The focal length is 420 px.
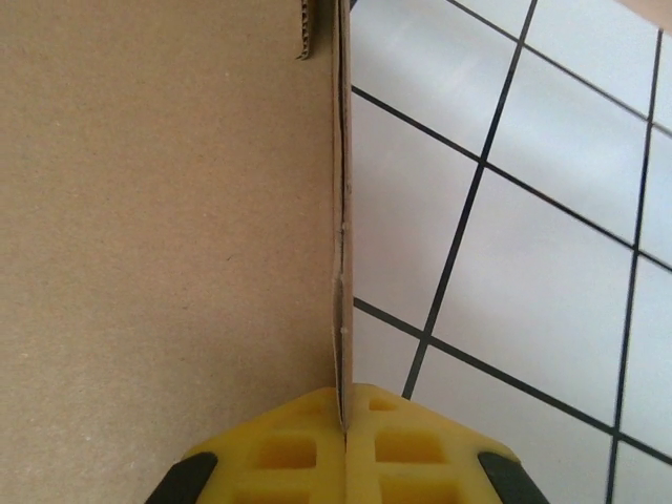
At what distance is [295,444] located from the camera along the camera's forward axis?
71mm

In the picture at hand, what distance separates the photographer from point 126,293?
0.401 ft

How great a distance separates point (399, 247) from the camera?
0.185 metres

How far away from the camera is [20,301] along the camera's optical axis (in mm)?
120

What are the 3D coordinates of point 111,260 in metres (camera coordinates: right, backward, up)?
(-0.067, -0.124, -0.001)

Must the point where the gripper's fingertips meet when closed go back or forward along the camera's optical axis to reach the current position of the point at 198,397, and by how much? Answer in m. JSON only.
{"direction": "forward", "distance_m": 0.026}

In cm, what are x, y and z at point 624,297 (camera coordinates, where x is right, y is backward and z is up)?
(14.9, -21.2, -2.1)

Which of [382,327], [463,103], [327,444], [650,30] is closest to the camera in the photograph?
[327,444]

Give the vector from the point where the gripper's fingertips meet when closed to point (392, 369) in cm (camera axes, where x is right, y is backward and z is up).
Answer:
(2.1, -7.4, -1.1)

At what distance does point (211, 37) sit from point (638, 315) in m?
0.234

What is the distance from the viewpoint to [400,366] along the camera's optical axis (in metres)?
0.168

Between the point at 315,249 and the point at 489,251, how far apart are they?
4.19 inches

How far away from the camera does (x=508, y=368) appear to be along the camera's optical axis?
18.1 centimetres

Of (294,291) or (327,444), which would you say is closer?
(327,444)

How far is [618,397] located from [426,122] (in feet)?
0.529

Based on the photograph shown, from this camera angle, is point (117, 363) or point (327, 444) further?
point (117, 363)

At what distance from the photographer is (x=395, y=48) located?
224 millimetres

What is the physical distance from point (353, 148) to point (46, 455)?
160 mm

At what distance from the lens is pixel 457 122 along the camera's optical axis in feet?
0.719

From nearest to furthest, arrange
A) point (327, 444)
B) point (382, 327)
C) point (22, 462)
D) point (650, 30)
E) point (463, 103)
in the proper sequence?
point (327, 444)
point (22, 462)
point (382, 327)
point (463, 103)
point (650, 30)

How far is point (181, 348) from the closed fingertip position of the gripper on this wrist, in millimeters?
55

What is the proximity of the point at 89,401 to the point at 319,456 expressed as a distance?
0.087m

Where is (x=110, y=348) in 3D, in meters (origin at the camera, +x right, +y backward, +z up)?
(-0.065, -0.119, -0.027)

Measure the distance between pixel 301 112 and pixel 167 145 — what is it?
44 millimetres

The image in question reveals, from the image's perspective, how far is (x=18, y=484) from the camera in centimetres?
11.3

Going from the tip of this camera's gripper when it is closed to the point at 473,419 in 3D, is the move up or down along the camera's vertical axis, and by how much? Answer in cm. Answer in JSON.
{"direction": "down", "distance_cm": 3.2}

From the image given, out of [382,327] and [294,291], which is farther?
[382,327]
